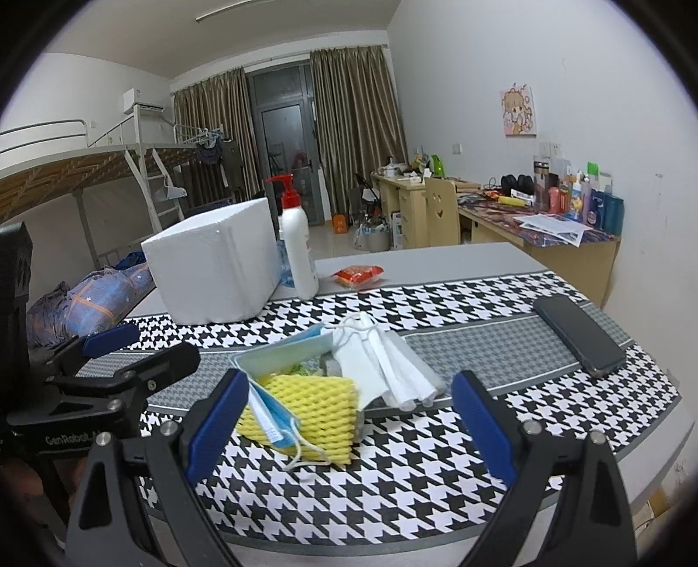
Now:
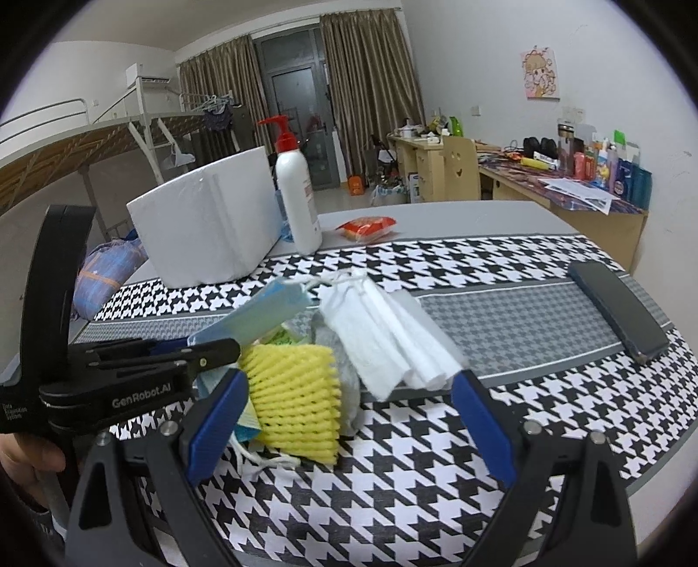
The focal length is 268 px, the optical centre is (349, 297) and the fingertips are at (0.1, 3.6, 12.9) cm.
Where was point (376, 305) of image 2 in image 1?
[372, 344]
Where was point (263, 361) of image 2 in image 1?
[287, 390]
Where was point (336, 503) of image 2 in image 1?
[350, 493]
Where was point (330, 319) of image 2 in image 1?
[336, 357]
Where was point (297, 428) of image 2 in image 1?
[319, 440]
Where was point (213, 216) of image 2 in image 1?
[226, 264]
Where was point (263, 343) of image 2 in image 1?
[281, 376]
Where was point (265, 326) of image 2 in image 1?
[285, 362]
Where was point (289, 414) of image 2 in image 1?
[311, 429]
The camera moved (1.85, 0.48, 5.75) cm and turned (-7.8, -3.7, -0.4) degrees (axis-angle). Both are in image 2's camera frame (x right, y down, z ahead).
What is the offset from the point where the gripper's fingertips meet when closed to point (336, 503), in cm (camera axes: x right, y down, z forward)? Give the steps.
Same point in image 1: (350, 493)
Lens distortion: large, but it has little effect on this depth
With the camera's turn undone = (350, 493) rotated by (7.8, 3.7, 0.4) degrees = (365, 442)
Shift in y = 442 - 503 = -61 px
Pixels from centre = 442 - 297 = 145 px
Depth = (focal length × move down - pixels from centre × move ahead) / shift = (268 × 0.48 - 145 × 5.75) / (-61) = (128.64 - 833.75) / (-61) = -705.11 / (-61) = 11.6 cm
Right of the camera ≈ -0.7 cm
Down from the camera ≈ 11.4 cm
Offset = (right, down, depth) - fingertips = (-0.7, 11.4, 11.6) - (0.1, 3.6, 12.9) = (-0.8, 7.8, -1.3) cm
Between the fingers? no
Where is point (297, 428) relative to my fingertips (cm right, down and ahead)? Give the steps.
Same point in image 1: (319, 440)
Lens distortion: large, but it has little effect on this depth
With the camera's turn undone = (319, 440) rotated by (7.8, 3.7, 0.4) degrees = (337, 395)
Shift in x = 337 - 297 = 40 px
Pixels from centre = 337 - 349 = -12 px
Depth = (focal length × move right - pixels from centre × move ahead) / shift = (268 × 1.85 - (-12) × 5.75) / 40 = (495.8 - (-69)) / 40 = 564.8 / 40 = 14.1 cm
Right of the camera ≈ -3.0 cm
Down from the camera ≈ 7.7 cm
Offset = (right, down, depth) - fingertips = (-3.0, 7.7, 14.1) - (0.1, 3.6, 12.9) = (-3.1, 4.1, 1.2) cm
Between the fingers? no
